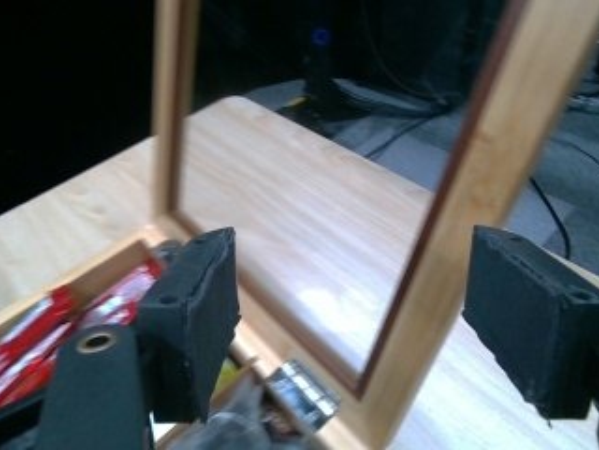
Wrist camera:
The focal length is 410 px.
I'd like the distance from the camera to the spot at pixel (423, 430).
25.8 centimeters
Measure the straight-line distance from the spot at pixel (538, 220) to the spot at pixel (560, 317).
130.7 centimeters
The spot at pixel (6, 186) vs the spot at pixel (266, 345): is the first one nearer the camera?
no
